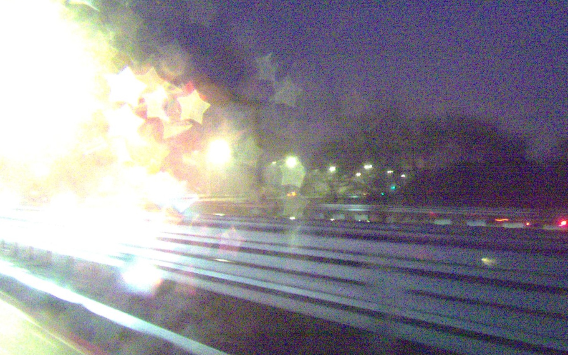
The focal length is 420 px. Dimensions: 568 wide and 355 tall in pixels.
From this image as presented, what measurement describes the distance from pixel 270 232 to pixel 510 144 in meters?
21.6

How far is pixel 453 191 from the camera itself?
27798 mm

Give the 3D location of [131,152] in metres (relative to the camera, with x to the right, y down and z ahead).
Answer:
(-14.68, -2.35, 41.62)

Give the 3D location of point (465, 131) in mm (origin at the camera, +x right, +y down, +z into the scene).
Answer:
(13016, -3218, 29097)

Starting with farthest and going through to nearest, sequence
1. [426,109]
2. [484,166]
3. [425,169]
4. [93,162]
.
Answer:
[93,162] → [425,169] → [426,109] → [484,166]

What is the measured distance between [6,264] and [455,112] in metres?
30.6

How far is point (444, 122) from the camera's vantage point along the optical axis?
31.8 metres

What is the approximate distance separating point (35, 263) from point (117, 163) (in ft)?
115

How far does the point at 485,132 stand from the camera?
29367 mm

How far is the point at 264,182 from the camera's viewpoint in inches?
1030

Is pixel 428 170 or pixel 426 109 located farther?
pixel 428 170

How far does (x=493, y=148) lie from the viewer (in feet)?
103

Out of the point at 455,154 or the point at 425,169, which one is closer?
the point at 455,154

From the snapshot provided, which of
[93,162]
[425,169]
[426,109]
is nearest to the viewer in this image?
[426,109]

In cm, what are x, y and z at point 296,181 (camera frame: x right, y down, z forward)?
(129, 44, 4270)

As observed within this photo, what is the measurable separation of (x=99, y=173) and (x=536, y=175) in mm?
75251

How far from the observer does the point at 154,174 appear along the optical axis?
42.1 metres

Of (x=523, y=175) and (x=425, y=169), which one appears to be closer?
(x=523, y=175)

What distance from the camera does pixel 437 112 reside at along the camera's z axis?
3137 centimetres

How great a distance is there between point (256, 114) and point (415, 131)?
1222 centimetres

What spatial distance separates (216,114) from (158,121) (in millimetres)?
4136

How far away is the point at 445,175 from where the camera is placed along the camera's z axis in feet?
94.0

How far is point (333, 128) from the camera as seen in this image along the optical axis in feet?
106
